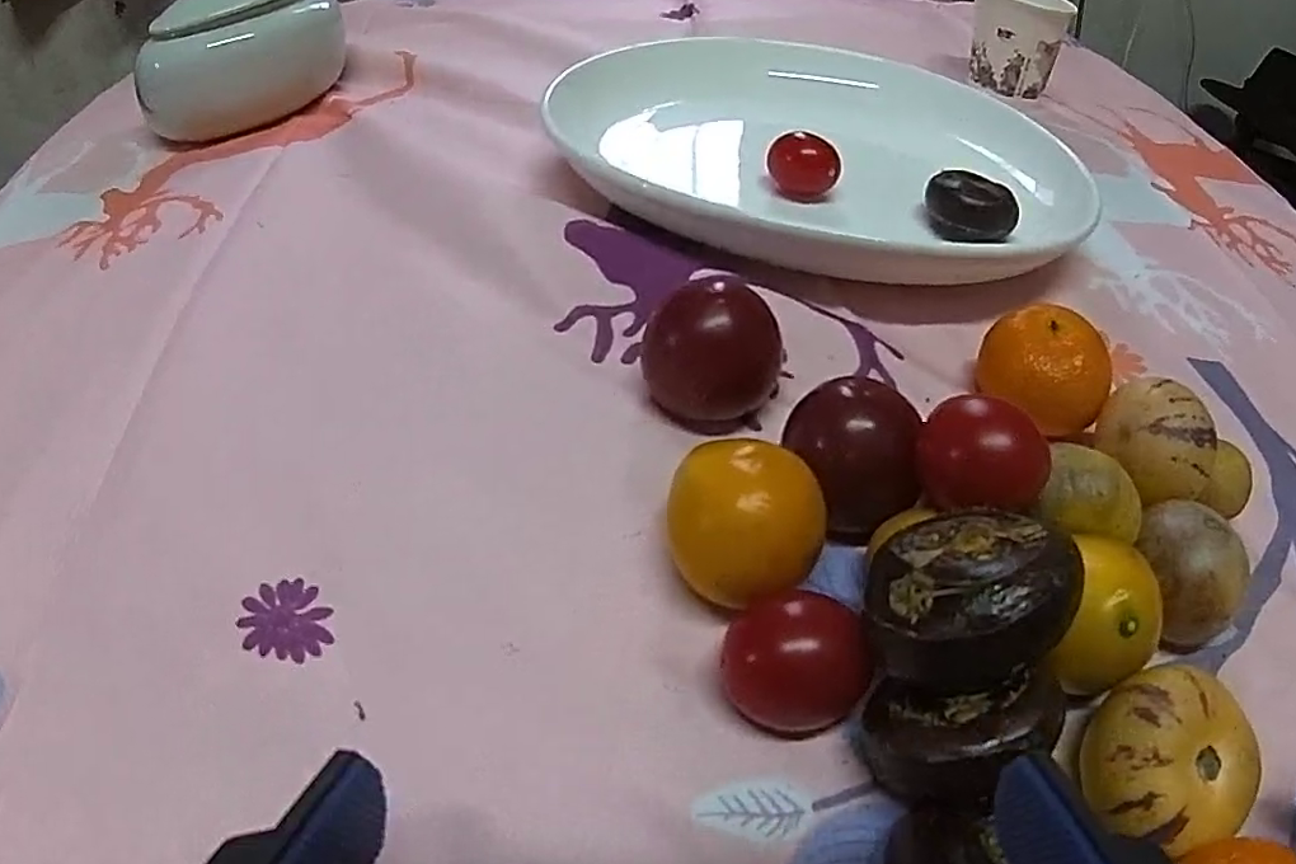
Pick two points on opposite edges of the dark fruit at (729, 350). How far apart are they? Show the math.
Actual span ≈ 3.9 cm
Edge pixels: (641, 350), (782, 350)
Span in pixels = 782 - 641 = 141 px
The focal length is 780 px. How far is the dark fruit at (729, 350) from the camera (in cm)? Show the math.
Distance = focal length * actual span / span in pixels = 780 * 3.9 / 141 = 21.6 cm
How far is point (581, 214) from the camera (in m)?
0.27
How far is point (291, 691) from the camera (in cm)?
15.8
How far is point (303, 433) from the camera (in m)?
0.21
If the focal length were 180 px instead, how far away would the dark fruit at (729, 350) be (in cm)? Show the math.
Distance = focal length * actual span / span in pixels = 180 * 3.9 / 141 = 5.0 cm
